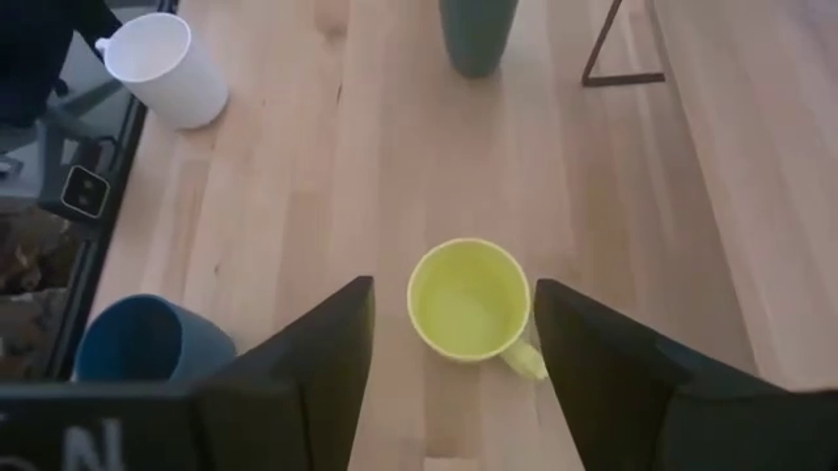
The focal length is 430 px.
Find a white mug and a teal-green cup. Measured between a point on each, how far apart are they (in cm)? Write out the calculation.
White mug: pixel (149, 51), depth ≈ 43.6 cm
Teal-green cup: pixel (475, 18), depth ≈ 38.7 cm
Difference in the image plane ≈ 33.0 cm
Depth difference = 43.6 - 38.7 = 4.9 cm
Distance = √(difference in the image plane² + depth difference²) = √(33.0² + 4.9²) = 33.4 cm
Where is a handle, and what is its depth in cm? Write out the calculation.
Pixel: (521, 357)
Edges: (510, 345), (544, 378)
Size in the image = √((544 - 510)² + (378 - 345)²) = 47 px
Physical size ≈ 3.4 cm
Depth = focal length × physical size / size in the image = 430 × 3.4 / 47 = 31.1 cm
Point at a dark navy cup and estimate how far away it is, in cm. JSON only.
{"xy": [149, 342], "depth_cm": 34.4}
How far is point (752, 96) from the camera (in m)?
0.278
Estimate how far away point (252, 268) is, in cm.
41.8
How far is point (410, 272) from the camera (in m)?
0.405
